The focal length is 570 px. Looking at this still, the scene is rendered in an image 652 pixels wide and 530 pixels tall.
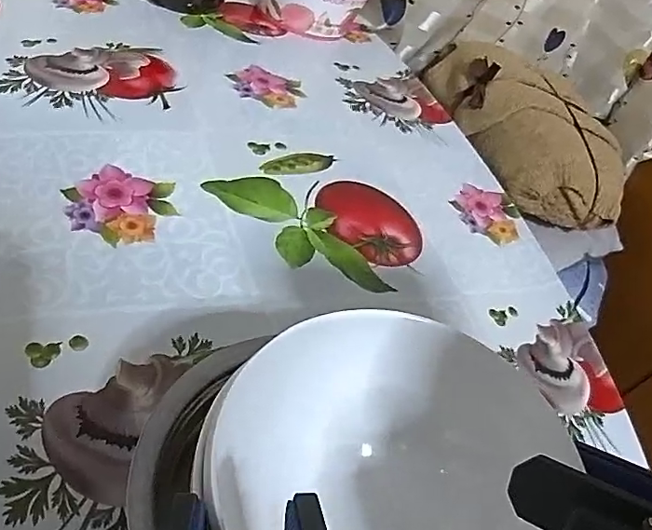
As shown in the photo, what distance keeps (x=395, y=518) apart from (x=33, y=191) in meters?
0.220

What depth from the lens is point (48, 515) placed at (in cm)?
16.4

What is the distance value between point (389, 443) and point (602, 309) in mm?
989

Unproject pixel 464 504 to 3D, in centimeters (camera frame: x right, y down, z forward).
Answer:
(4.3, 6.9, 15.6)

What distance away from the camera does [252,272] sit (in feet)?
0.889

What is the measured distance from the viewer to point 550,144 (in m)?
0.620

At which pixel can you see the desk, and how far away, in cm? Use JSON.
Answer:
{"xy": [58, 134], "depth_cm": 28.5}

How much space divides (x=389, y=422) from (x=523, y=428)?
0.135 feet

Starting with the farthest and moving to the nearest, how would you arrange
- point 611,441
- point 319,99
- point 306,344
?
point 319,99, point 611,441, point 306,344

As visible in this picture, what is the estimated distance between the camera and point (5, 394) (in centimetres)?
18.5

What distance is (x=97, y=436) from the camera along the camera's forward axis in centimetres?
19.0

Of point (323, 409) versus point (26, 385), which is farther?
point (26, 385)

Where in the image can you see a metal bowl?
(165, 451)

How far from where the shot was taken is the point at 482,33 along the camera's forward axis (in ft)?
2.465

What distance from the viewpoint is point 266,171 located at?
325mm

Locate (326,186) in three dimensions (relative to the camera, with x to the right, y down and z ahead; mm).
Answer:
(1, -46, 337)

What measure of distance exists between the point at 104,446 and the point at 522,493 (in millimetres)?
143

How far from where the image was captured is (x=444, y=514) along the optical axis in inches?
6.12

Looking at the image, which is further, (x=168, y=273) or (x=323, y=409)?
(x=168, y=273)
